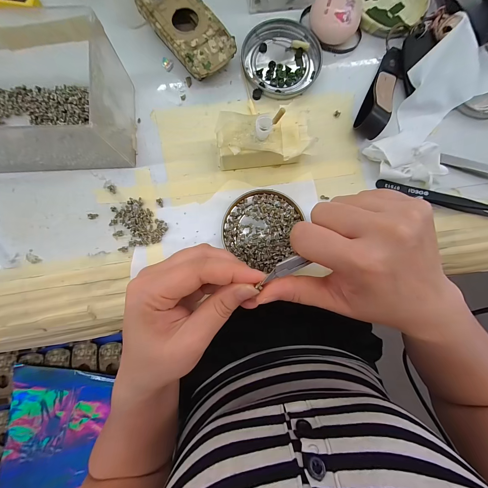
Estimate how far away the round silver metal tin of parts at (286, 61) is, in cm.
23.2
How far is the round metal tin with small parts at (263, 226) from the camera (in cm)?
21.6
